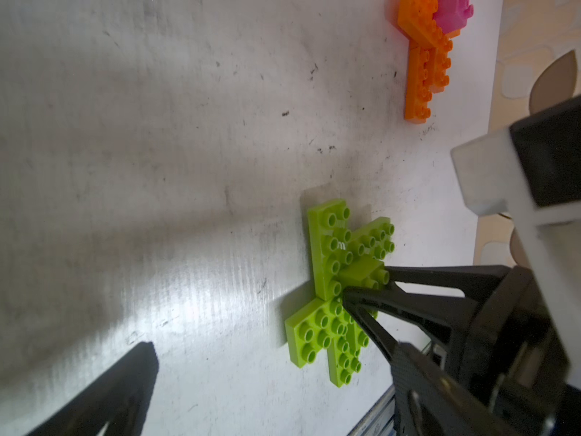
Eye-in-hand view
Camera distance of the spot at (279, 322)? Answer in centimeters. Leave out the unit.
17.1

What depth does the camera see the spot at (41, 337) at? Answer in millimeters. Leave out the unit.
86

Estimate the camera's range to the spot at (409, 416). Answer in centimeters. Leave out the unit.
8.7

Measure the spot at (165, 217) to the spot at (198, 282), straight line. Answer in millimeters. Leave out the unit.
37

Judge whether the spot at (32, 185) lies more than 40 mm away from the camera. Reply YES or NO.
YES.

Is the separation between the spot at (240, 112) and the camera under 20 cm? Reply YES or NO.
YES.

